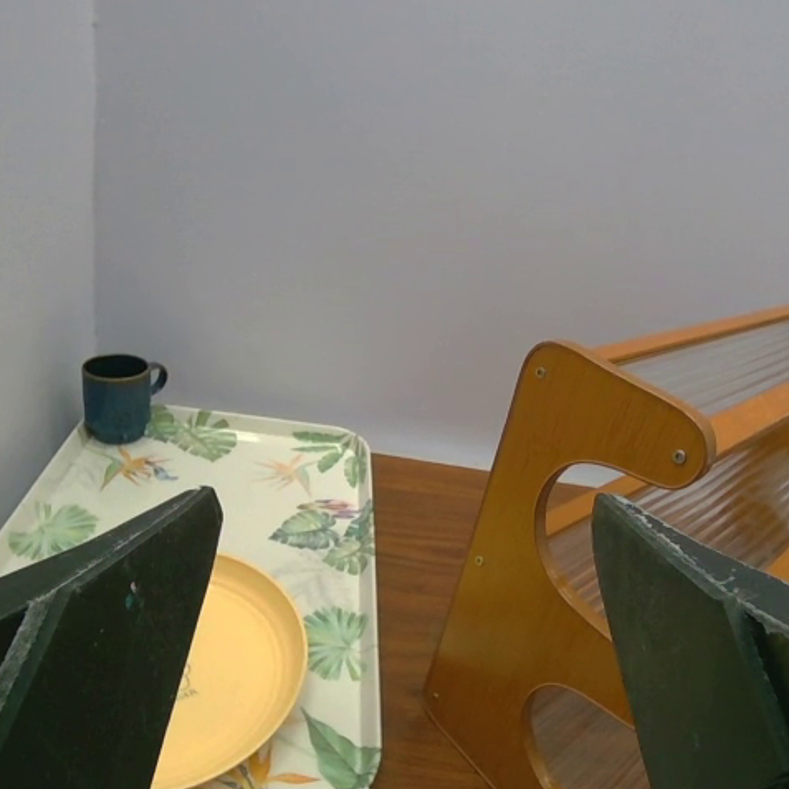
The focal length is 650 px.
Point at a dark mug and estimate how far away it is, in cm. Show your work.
Location: (118, 381)
Endpoints: (124, 354), (124, 442)
Span in the image = 442 - 354 = 88 px
True span ≈ 9.2 cm
Depth = focal length * true span / span in the image = 650 * 9.2 / 88 = 68.0 cm
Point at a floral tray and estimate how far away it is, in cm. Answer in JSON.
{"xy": [290, 480], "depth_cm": 67.7}
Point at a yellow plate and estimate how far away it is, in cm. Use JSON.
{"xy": [247, 669], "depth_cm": 46.4}
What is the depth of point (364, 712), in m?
0.459
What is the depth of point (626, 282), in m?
0.722
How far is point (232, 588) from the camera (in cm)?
51.7
